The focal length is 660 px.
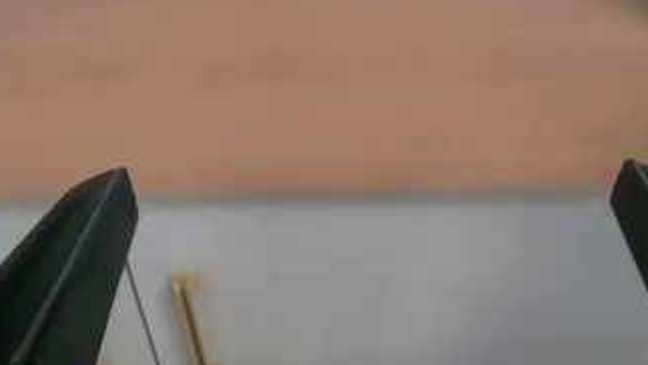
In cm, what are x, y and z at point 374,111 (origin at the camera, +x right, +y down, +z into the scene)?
(2.8, -4.1, 37.2)

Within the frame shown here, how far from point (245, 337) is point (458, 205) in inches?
6.85

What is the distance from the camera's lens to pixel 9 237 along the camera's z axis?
14.06 inches

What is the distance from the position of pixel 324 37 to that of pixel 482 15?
0.390 feet

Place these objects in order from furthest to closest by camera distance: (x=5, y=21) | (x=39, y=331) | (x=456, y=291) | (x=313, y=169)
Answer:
1. (x=5, y=21)
2. (x=456, y=291)
3. (x=313, y=169)
4. (x=39, y=331)

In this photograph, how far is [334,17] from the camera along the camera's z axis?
0.475 m

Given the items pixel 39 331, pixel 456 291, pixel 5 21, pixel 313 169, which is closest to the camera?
pixel 39 331

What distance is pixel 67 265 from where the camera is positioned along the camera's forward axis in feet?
0.321

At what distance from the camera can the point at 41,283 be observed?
0.095m

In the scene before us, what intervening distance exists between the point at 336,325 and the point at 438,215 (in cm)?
11.5

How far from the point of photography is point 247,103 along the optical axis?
0.381m

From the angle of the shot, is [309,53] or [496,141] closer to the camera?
[496,141]

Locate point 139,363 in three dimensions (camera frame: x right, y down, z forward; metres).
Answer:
(-0.129, 0.126, 0.449)

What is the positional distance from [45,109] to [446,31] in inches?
10.41

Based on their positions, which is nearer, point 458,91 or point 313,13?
point 458,91

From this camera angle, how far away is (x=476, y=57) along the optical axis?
42.0 centimetres

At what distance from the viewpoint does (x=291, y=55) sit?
1.402ft

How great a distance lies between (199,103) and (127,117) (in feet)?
0.136

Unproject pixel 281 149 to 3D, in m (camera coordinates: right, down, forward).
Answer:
(-0.022, -0.018, 0.344)

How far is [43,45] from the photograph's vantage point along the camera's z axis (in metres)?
0.448

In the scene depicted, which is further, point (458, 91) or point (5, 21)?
point (5, 21)

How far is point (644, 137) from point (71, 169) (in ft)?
0.992

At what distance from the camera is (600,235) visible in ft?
1.215
